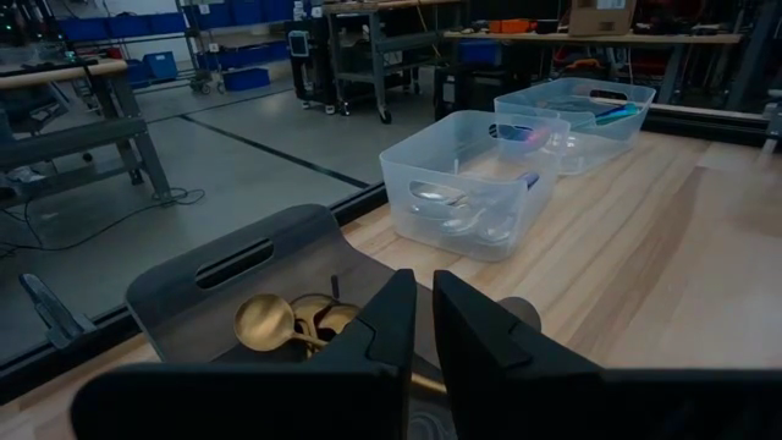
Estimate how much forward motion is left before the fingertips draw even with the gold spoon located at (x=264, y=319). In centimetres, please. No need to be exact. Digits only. 13
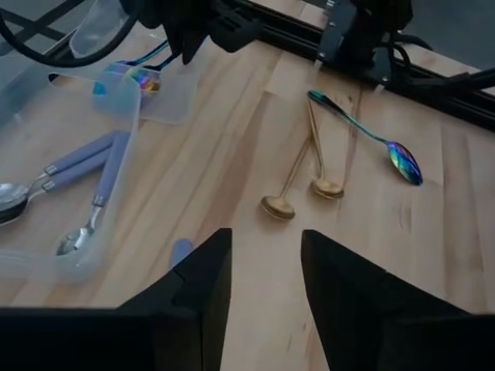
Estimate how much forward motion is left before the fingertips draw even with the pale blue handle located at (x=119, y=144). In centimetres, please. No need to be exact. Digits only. 27
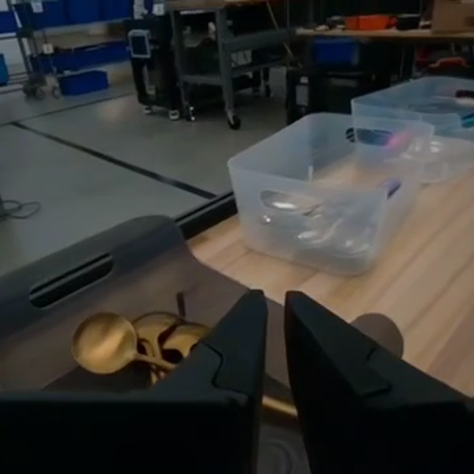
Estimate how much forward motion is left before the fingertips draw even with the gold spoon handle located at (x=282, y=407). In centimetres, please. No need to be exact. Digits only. 9
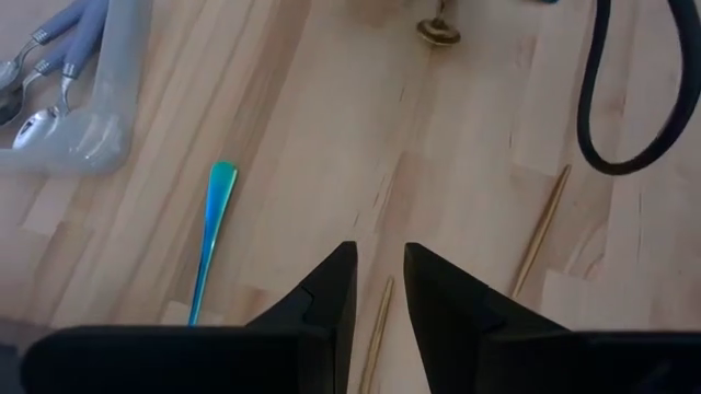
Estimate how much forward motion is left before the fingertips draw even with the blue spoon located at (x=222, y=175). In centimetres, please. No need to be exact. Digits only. 16
